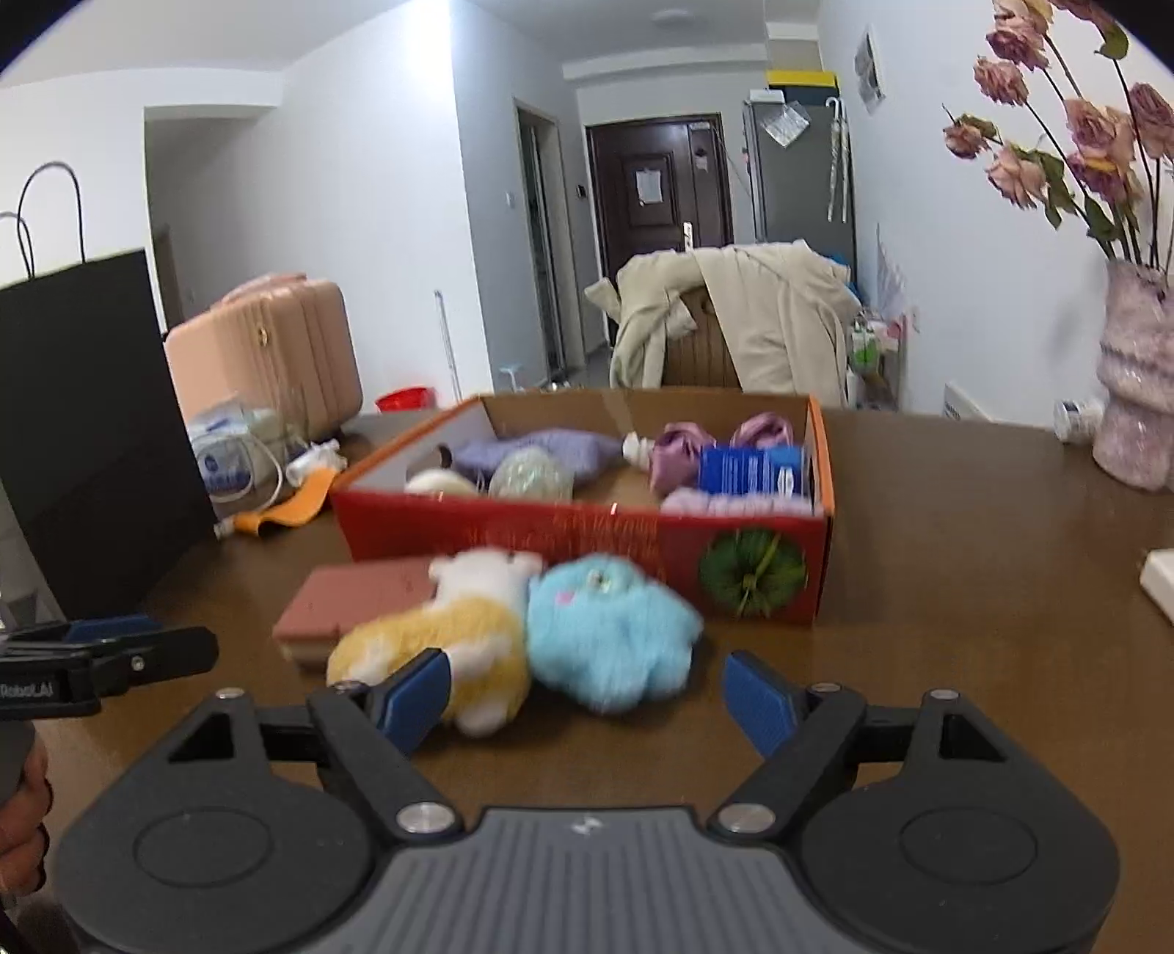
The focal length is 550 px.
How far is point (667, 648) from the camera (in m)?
0.253
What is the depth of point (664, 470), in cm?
42.7
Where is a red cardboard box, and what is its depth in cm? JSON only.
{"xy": [703, 558], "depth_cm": 28.0}
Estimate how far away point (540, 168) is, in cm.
342.4
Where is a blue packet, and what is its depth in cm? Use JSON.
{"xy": [731, 472], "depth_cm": 37.2}
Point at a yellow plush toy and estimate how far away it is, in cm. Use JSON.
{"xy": [475, 617], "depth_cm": 23.7}
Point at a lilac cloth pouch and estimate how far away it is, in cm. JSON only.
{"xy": [679, 448], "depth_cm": 43.2}
